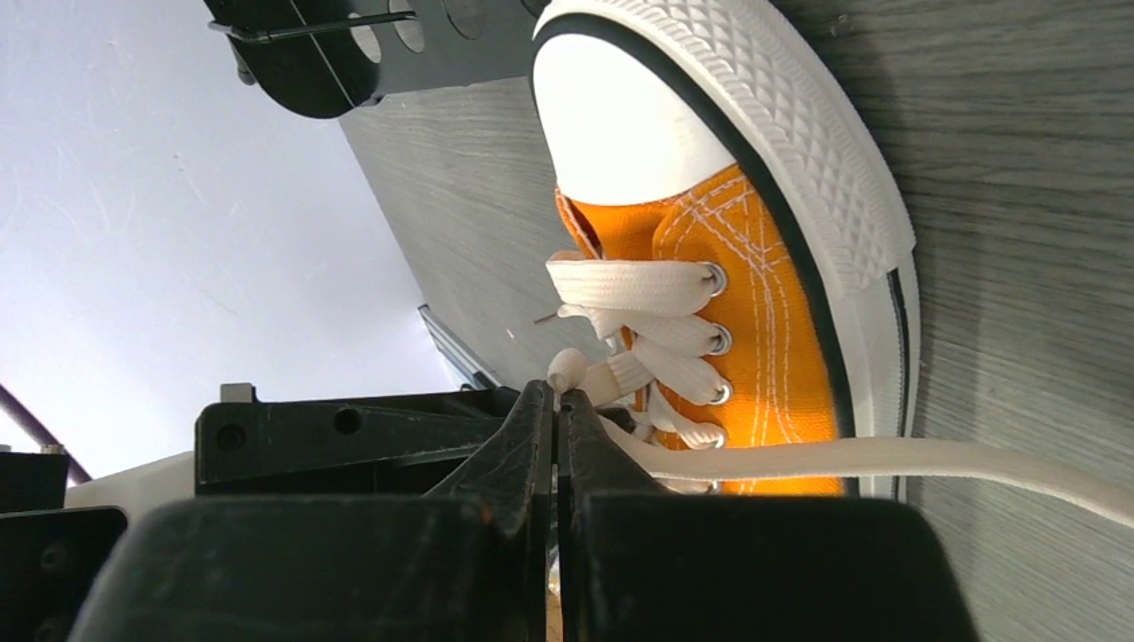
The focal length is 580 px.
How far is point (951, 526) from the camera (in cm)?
16.3
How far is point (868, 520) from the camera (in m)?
0.033
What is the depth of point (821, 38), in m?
0.121
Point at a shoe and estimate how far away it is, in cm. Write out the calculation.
Location: (738, 268)
Edges: (570, 231), (902, 203)
Apparent size = √((902 - 570)² + (231 - 203)²) = 333 px
Physical size ≈ 7.8 cm
Depth = focal length · physical size / apparent size = 580 · 7.8 / 333 = 13.6 cm
